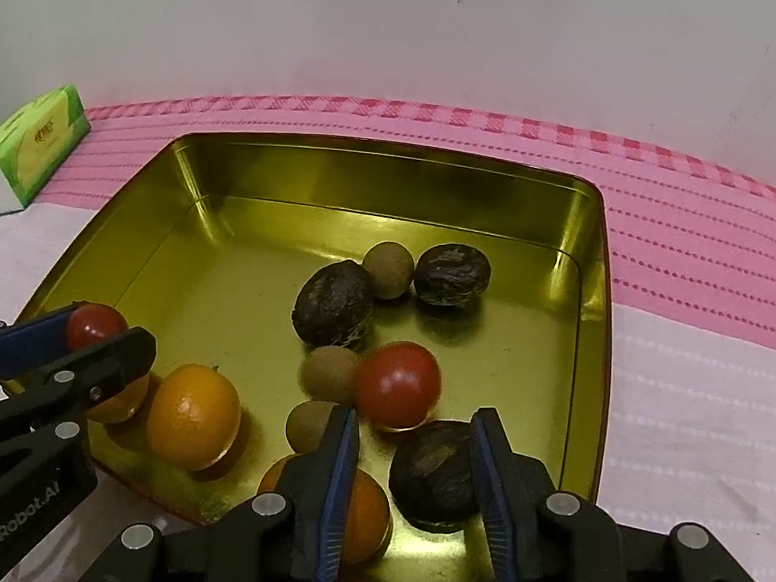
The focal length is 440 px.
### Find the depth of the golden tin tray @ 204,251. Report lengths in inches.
9.0 in

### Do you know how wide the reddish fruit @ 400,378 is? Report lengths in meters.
0.029 m

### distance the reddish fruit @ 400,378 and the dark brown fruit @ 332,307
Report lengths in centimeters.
4.3 cm

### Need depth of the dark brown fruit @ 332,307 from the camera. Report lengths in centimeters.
16.9 cm

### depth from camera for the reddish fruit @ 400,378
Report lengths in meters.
0.145 m

